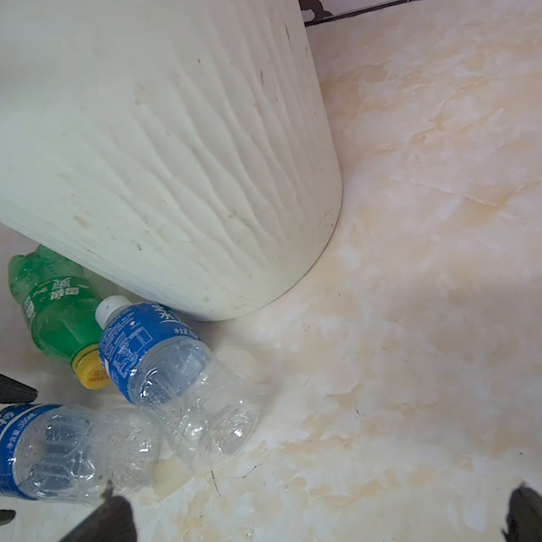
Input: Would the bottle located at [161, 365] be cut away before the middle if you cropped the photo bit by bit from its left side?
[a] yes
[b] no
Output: a
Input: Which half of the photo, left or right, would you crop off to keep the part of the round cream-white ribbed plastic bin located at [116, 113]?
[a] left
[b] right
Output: b
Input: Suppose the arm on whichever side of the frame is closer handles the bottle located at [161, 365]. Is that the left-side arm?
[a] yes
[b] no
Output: a
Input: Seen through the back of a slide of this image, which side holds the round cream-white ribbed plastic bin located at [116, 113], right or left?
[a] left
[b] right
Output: b
